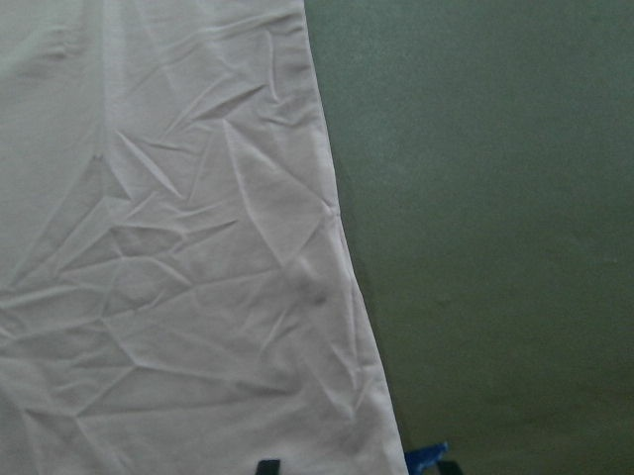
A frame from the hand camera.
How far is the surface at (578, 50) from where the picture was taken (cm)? Around 22.7 centimeters.
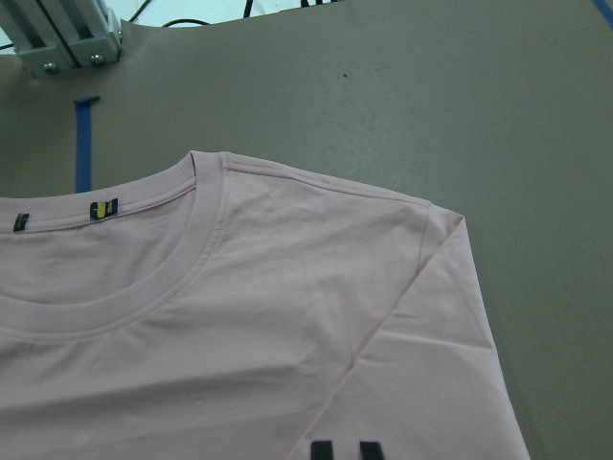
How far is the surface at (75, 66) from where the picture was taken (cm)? Around 32.1 centimeters.
